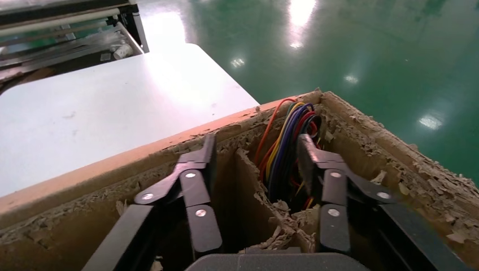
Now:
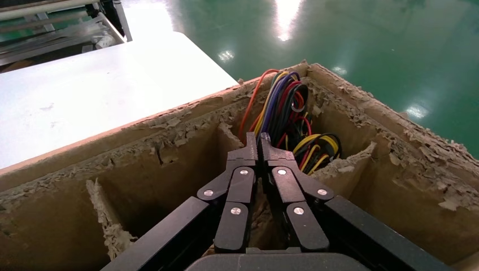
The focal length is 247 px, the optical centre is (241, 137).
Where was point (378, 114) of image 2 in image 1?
[389, 144]
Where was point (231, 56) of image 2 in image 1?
[243, 65]
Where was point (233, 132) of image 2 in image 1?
[249, 158]
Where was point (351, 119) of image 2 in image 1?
[362, 147]
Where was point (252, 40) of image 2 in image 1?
[264, 49]
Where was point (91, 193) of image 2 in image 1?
[120, 213]
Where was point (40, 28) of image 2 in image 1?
[63, 37]
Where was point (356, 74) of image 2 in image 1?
[368, 83]
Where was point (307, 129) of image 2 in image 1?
hidden
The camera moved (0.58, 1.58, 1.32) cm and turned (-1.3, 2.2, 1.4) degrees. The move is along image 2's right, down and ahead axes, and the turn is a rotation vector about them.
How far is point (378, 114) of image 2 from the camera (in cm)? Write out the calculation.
In image 1: (389, 144)
Lens distortion: small
With the camera's turn undone = (389, 144) rotated by (1.3, -2.2, -1.4) degrees = (376, 135)
Shift in y = 135 - 114 = 21 px
Pixels from centre = 135 - 137 = -2 px
Depth = (focal length · move down - pixels from centre · move ahead) / shift = (247 · 1.58 - (-2) · 1.32) / 21 = (390.26 - (-2.64)) / 21 = 392.9 / 21 = 18.7 cm
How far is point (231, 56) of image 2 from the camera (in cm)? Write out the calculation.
In image 1: (243, 65)
Lens distortion: small
With the camera's turn undone = (243, 65) rotated by (1.3, -2.2, -1.4) degrees = (232, 59)
Shift in y = 59 - 56 = 3 px, too small to triangulate
Depth ≈ 196.0 cm
